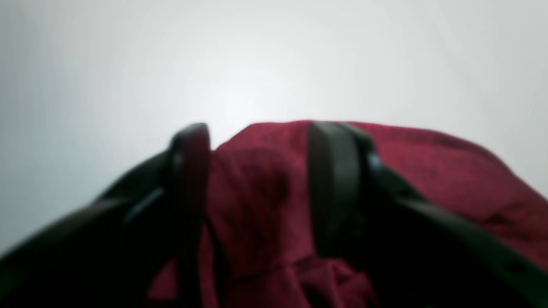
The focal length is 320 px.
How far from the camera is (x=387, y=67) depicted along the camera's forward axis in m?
0.22

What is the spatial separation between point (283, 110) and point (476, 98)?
0.15m

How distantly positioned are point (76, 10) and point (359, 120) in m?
0.17

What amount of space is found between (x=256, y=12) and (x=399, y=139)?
0.11 m

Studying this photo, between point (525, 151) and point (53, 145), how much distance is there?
1.013ft

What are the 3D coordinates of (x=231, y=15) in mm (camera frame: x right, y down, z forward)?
(-25, -80, 187)

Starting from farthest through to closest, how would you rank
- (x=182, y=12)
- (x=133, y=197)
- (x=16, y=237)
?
(x=182, y=12), (x=16, y=237), (x=133, y=197)

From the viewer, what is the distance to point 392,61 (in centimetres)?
22.1

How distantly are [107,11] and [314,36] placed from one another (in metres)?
0.12

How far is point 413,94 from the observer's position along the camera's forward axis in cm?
22.1

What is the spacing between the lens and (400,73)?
0.22 meters

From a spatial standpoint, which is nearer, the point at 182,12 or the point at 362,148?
the point at 362,148

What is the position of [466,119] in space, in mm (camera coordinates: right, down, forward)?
(137, -24, 232)

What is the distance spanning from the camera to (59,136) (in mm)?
141

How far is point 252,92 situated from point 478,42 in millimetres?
196

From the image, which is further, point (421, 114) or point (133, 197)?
point (421, 114)

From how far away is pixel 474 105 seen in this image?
0.783 ft

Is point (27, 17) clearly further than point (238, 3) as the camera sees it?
No

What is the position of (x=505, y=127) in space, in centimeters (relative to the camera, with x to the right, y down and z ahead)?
(17.3, -2.0, 24.5)

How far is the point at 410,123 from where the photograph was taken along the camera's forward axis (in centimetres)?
21.4

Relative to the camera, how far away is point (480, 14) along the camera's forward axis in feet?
0.87

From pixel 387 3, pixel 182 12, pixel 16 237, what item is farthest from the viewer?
pixel 387 3

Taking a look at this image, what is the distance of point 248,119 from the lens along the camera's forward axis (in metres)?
0.17
